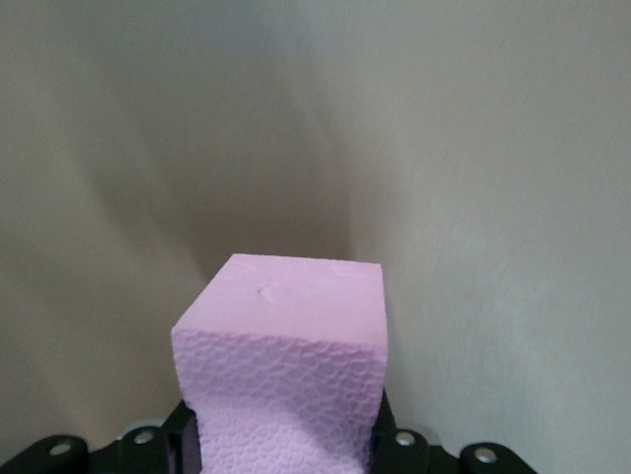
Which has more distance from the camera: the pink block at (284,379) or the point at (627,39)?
That's the point at (627,39).
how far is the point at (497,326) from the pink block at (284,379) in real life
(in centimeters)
Somewhere around 13.1 cm.
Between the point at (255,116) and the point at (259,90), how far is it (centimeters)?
Roughly 1.1 cm.
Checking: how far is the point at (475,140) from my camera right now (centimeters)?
It's roughly 18.9 cm from the lens.
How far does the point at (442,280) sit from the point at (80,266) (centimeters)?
About 18.5 cm, straight-line.
